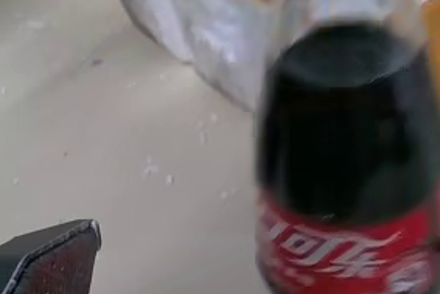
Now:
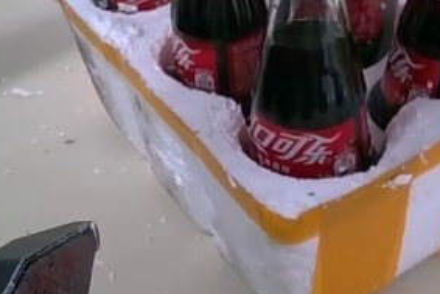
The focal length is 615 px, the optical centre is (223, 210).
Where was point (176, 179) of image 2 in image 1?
[227, 58]
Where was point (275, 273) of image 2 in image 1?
hidden
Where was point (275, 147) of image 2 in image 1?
out of view
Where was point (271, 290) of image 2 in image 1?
hidden
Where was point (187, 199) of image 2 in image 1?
[243, 79]
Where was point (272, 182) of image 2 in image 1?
out of view
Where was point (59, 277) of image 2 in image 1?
on the gripper
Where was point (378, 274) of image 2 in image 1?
out of view
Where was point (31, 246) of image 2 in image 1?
on the gripper
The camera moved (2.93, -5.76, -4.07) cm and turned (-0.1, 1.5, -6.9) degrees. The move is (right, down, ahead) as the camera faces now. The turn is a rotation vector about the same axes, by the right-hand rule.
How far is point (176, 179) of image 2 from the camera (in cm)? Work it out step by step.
Match in image 1: (227, 58)
Lens distortion: small
With the camera's turn undone = (227, 58) rotated by (0.1, -1.5, 6.9) degrees = (229, 58)
Shift in y = 58 - 179 = -121 px
Pixels from centre = 58 - 210 = -152 px
Depth = (focal length * move down - pixels from centre * move ahead) / shift = (615 * (-5.76) - (-152) * (-4.07)) / (-121) = (-3542.4 - 618.64) / (-121) = -4161.04 / (-121) = 34.4 cm
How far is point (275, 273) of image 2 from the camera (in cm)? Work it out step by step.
Match in image 1: hidden, so can't triangulate
Estimated depth ~ 27.5 cm
